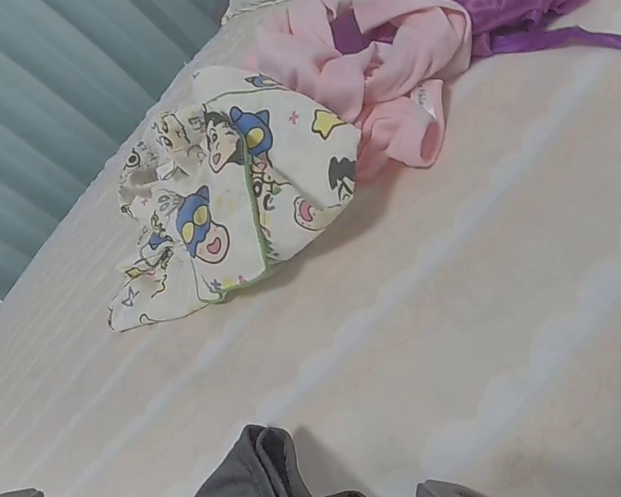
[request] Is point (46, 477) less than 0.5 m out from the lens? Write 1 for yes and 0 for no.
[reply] 1
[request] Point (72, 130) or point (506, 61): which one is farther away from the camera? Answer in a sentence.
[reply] As for point (72, 130) and point (506, 61), the farther away is point (72, 130).
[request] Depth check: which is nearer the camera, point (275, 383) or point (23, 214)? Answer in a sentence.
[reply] Measured from the camera, the closer of point (275, 383) and point (23, 214) is point (275, 383).
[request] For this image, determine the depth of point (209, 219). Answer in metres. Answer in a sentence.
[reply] Point (209, 219) lies at roughly 0.255 m from the camera.
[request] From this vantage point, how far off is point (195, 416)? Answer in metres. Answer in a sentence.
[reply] The depth of point (195, 416) is 0.235 m.
